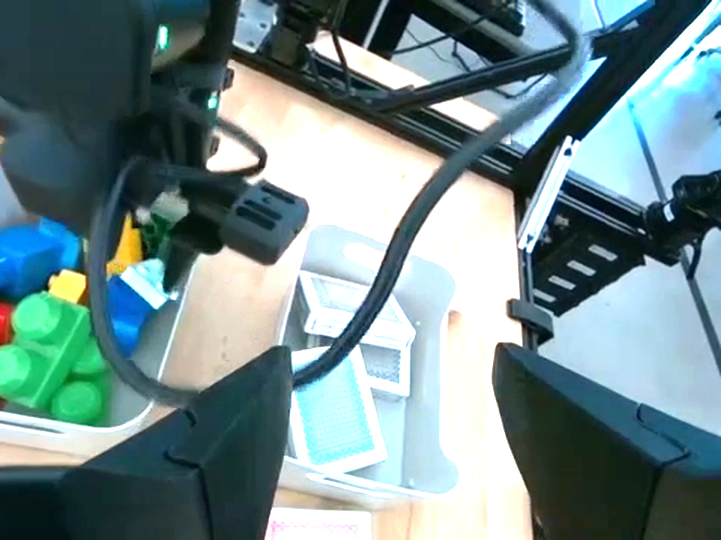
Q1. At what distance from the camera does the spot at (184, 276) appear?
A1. 30.7 centimetres

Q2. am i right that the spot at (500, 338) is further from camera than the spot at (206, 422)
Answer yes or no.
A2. yes

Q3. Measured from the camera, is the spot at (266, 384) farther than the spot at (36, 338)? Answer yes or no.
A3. no

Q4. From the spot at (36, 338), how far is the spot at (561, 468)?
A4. 28.3 centimetres

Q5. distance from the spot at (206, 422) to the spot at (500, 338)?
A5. 47.9 centimetres

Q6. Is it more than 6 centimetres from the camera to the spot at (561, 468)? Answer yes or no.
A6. yes

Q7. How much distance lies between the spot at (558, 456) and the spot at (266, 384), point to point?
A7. 5.0 centimetres

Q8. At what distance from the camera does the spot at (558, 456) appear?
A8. 8.0 centimetres

